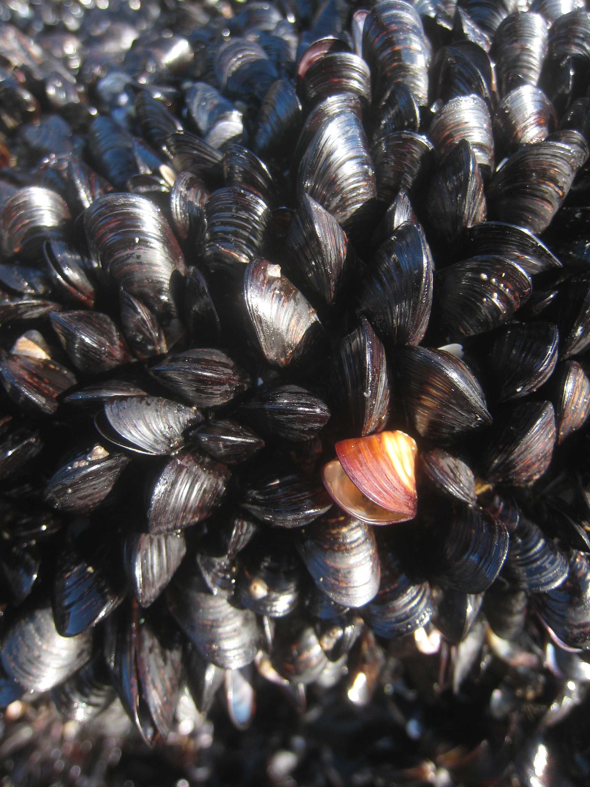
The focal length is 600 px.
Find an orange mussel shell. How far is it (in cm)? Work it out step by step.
Pixel: (374, 478)
Endpoints: (336, 452), (415, 502)
Span in the image = sqrt((415 - 336)**2 + (502 - 452)**2) = 93 px
Actual span ~ 2.3 cm
Depth = focal length * actual span / span in the image = 600 * 2.3 / 93 = 14.8 cm
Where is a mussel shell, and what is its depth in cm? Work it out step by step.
Pixel: (400, 286)
Endpoints: (395, 343), (404, 223)
Span in the image = sqrt((404 - 395)**2 + (343 - 223)**2) = 120 px
Actual span ~ 2.9 cm
Depth = focal length * actual span / span in the image = 600 * 2.9 / 120 = 14.5 cm
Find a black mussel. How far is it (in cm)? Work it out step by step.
Pixel: (134, 249)
Endpoints: (103, 197), (174, 316)
Span in the image = sqrt((174 - 103)**2 + (316 - 197)**2) = 139 px
Actual span ~ 3.7 cm
Depth = focal length * actual span / span in the image = 600 * 3.7 / 139 = 16.0 cm
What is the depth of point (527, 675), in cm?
22.0
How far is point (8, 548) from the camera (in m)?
0.16
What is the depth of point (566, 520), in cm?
15.8
